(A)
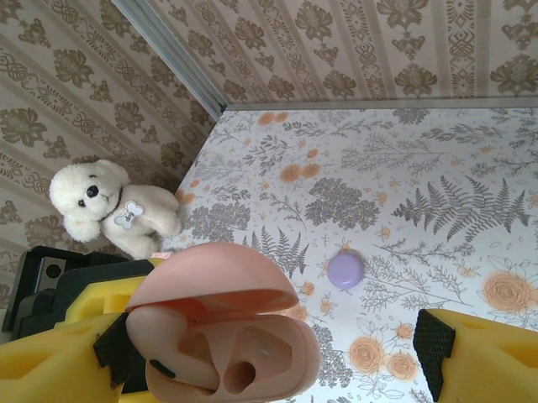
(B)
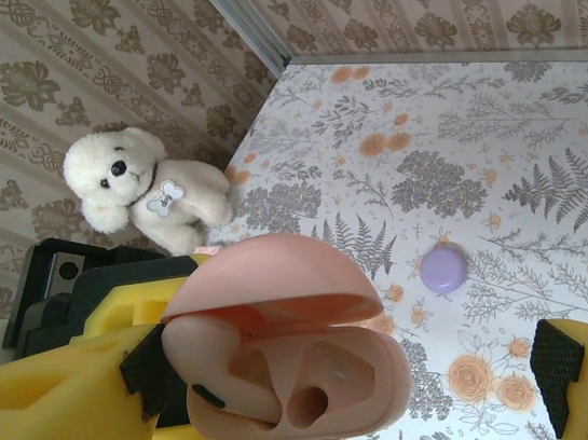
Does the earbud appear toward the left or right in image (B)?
Left.
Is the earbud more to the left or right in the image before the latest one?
Left.
